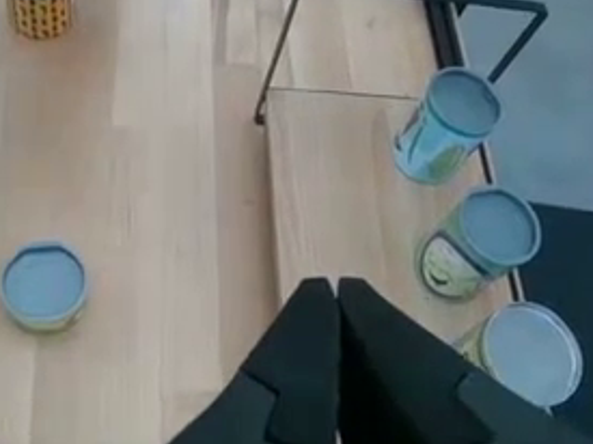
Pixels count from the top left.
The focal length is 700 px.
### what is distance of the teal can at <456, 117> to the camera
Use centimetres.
55.5cm

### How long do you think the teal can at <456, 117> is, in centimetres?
10.0cm

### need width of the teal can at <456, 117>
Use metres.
0.056m

